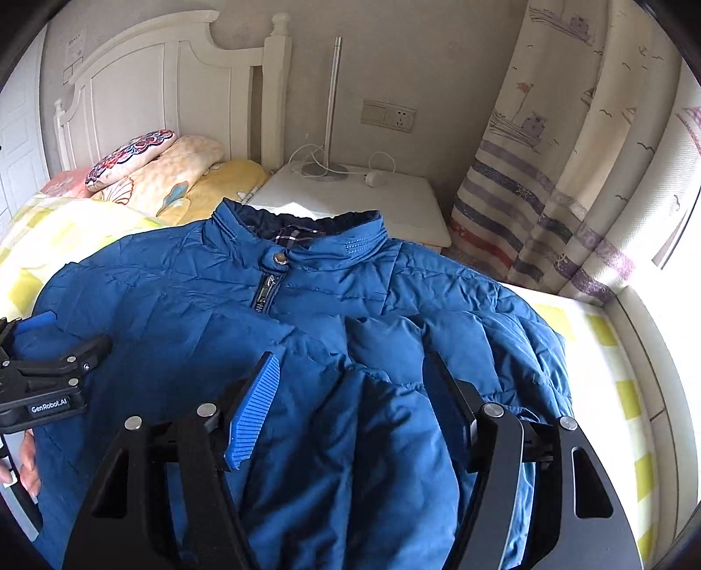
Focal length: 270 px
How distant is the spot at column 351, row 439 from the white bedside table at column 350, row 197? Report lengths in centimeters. My estimate is 65.5cm.
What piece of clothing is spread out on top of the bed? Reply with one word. Jacket
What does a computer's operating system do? It manages the computer's hardware and lets other programs run.
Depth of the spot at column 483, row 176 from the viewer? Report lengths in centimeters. Depth: 56.7cm.
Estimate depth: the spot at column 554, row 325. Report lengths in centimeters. Its depth is about 24.7cm.
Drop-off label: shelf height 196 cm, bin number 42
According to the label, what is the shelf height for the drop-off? 196 cm
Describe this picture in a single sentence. A blue quilted garment with a short zip at the collar lies spread out in front of black gripper jaws, with colourful pillows, a white headboard and patterned curtains behind it.
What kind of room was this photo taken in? It was taken in a bedroom.
